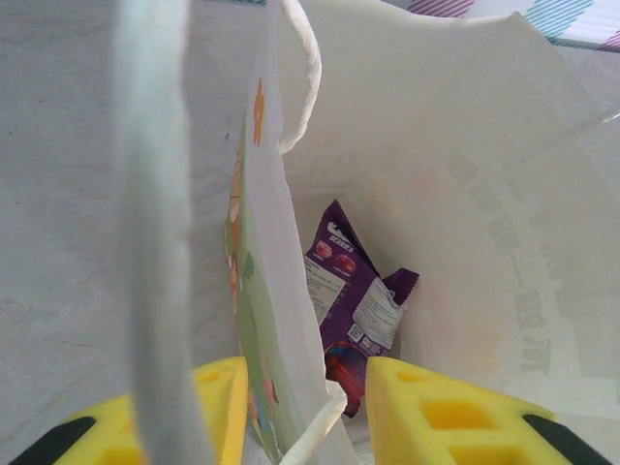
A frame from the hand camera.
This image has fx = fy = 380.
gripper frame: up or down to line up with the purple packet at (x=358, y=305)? Shift down.
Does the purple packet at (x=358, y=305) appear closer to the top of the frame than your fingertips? Yes.
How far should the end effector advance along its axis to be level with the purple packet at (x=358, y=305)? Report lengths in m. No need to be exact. 0.19 metres along the approach axis.
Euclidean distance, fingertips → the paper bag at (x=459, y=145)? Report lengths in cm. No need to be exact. Approximately 18 centimetres.
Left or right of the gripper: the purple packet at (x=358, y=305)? Looks like right.
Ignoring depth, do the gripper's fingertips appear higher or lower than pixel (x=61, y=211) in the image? In the image, the gripper's fingertips appear lower than pixel (x=61, y=211).
